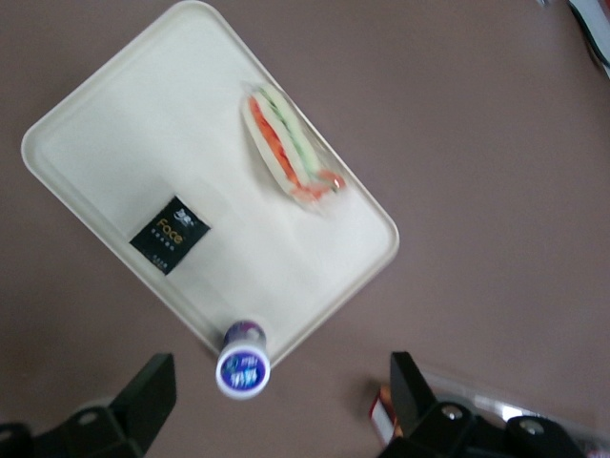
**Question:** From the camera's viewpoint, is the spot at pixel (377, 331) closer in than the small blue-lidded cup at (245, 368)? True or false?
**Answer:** false

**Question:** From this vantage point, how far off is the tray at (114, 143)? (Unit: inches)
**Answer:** 16.1

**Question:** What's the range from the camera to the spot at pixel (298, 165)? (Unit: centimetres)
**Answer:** 42.1

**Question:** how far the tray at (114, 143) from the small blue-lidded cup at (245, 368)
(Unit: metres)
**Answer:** 0.285

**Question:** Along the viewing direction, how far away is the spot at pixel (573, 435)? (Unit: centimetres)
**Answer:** 53.7

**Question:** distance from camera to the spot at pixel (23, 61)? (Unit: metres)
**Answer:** 0.389

